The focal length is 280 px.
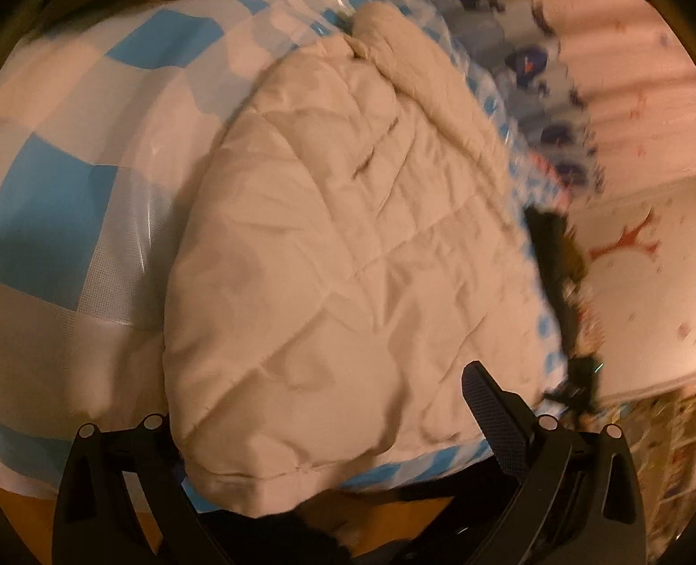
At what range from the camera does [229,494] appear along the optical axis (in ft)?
0.20

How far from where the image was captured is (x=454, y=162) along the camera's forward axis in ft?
0.99

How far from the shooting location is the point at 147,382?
8.0cm

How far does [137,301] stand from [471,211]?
1.074ft

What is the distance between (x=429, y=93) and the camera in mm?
291

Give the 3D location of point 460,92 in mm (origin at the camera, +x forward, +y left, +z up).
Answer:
(345, -184, 312)

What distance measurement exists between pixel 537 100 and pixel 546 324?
3.216 ft

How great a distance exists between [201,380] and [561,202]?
5.880 feet

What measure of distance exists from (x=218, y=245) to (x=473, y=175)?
43.0 centimetres

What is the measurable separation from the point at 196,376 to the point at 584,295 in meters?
1.97

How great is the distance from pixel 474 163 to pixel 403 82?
0.633ft

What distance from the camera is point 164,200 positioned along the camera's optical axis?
3.77 inches

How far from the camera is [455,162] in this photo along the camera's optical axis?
12.13 inches

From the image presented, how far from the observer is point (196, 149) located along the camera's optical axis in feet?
0.35

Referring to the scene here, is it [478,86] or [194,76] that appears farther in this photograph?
[478,86]

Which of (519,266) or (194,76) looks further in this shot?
(519,266)

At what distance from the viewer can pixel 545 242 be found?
68.8 centimetres

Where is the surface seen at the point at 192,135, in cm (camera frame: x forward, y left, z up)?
(10.2, 7.4, 7.1)

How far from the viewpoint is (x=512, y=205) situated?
0.71 metres

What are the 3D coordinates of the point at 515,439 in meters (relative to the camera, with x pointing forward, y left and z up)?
(0.062, -0.050, -0.047)

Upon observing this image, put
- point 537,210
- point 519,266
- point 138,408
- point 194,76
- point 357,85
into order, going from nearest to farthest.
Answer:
1. point 138,408
2. point 194,76
3. point 357,85
4. point 519,266
5. point 537,210

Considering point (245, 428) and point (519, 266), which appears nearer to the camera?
point (245, 428)

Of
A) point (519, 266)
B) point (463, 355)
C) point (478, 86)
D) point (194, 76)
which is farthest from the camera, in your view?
point (478, 86)
